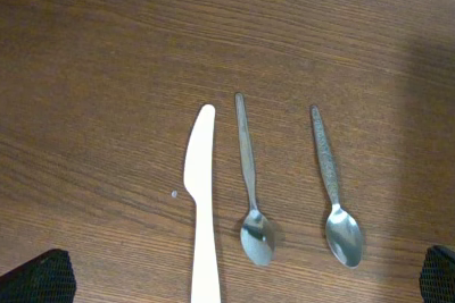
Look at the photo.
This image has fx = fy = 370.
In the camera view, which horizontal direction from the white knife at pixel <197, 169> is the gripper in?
right

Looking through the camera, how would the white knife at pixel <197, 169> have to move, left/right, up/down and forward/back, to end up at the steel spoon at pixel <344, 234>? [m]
right by 0.119 / down by 0.052 / back by 0.006

